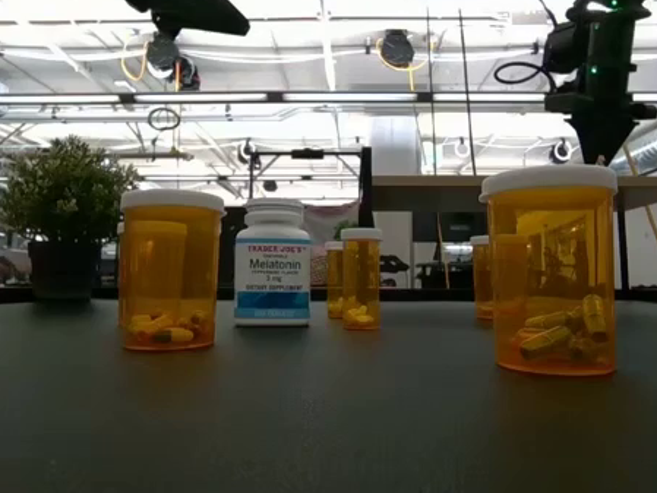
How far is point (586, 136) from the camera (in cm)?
68.6
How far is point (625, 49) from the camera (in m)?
0.651
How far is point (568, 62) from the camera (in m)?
0.731
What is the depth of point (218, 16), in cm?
39.2
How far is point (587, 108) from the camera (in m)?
0.628
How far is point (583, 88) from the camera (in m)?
0.694
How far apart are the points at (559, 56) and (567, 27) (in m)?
0.050
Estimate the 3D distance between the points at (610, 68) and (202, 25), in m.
0.543
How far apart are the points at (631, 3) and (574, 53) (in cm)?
9.3
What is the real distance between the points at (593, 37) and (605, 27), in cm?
2.0
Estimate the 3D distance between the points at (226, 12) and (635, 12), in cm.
54.2
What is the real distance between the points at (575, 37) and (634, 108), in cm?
13.8
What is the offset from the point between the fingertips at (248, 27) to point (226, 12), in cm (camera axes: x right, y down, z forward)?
-1.5, -0.6, -1.5
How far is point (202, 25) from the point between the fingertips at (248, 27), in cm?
3.9
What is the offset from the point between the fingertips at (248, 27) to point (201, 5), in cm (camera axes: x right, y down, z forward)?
-3.3, -0.8, -2.2
